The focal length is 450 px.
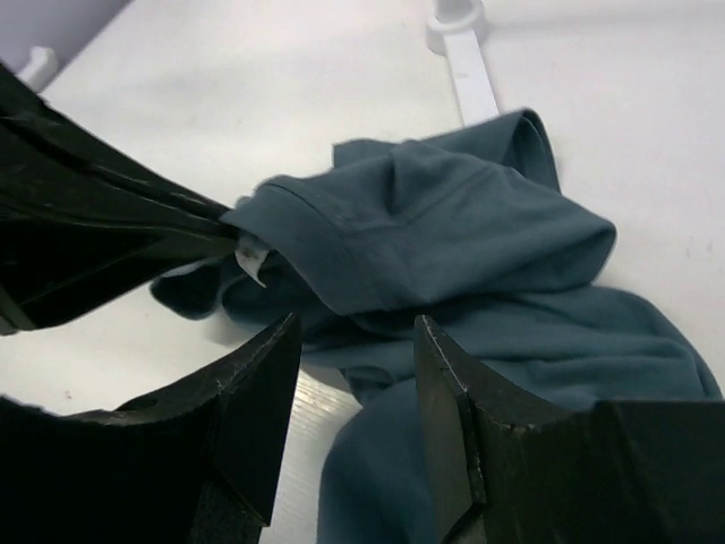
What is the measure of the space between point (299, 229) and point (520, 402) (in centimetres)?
12.9

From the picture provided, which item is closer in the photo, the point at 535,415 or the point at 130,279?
the point at 535,415

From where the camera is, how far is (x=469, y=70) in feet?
1.284

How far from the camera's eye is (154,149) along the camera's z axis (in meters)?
0.482

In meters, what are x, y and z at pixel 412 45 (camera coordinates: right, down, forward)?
(0.042, -0.231, 0.459)

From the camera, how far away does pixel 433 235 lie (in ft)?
0.756

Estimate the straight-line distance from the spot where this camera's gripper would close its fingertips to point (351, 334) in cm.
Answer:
10.3

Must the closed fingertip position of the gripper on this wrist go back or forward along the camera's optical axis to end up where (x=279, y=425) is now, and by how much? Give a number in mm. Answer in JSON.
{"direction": "back", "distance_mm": 30}

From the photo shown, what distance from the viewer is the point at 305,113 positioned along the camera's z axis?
1.467 feet

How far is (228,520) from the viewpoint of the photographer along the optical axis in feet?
0.263

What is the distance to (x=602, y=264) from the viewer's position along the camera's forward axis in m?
0.232

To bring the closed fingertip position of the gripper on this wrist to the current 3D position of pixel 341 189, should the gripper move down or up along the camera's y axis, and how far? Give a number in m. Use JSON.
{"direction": "up", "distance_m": 0.057}

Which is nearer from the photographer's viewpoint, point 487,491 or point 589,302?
point 487,491

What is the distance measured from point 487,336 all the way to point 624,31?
35.1 centimetres

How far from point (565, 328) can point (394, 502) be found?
11.9cm

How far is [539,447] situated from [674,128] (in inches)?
14.79

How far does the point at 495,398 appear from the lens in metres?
0.080

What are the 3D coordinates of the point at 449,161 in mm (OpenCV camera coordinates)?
(43, -60, 249)

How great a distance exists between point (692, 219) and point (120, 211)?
1.081 ft

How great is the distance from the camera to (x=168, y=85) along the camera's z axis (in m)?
0.543

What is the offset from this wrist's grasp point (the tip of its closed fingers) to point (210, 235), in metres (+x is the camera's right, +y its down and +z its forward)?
(-0.057, -0.032, 0.024)

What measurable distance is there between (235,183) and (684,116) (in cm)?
37.9

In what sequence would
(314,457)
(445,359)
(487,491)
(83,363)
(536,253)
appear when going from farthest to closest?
1. (83,363)
2. (314,457)
3. (536,253)
4. (445,359)
5. (487,491)

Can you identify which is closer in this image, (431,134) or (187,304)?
(187,304)

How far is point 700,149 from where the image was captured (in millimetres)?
316

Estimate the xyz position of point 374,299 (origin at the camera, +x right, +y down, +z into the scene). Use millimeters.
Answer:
(1, 15, 214)

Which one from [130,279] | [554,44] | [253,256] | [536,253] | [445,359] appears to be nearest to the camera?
[445,359]
